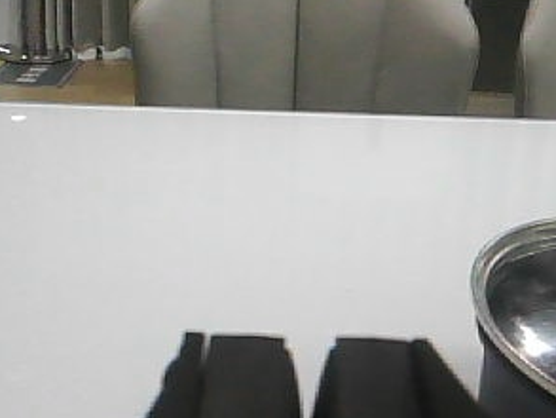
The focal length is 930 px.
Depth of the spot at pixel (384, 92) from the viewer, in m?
1.307 m

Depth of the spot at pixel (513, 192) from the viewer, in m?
0.733 m

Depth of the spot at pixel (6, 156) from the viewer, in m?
0.760 m

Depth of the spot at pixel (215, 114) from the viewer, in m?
0.896 m

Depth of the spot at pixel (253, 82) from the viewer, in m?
1.328 m

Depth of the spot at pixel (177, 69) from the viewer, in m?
1.245 m

